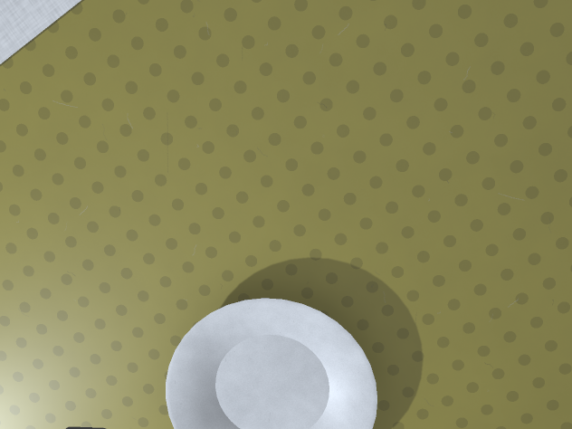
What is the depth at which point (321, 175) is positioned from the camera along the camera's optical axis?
34.3 centimetres

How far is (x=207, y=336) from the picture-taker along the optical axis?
0.357 m

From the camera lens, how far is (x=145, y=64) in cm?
33.7

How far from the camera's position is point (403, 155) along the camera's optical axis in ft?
1.104

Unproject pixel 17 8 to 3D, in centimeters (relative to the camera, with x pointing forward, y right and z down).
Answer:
(108.3, -56.3, -43.2)

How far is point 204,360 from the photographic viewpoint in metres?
0.365

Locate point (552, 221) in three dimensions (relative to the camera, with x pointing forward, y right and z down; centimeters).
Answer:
(33.8, 17.4, 0.4)

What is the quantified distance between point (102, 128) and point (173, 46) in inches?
2.88

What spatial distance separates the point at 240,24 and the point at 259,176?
0.318 feet

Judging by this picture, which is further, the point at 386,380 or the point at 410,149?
the point at 386,380

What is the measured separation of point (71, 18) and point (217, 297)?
20.9 cm

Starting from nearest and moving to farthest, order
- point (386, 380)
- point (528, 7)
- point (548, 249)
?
point (528, 7) → point (548, 249) → point (386, 380)

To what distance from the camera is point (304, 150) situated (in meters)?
0.341

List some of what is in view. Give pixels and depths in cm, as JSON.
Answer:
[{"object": "plate", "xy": [270, 372], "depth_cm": 37.0}]

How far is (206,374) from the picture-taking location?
0.370 metres

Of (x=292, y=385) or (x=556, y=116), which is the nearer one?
(x=556, y=116)

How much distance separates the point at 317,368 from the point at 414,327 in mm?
75

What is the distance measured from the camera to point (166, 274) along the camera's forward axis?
14.37 inches
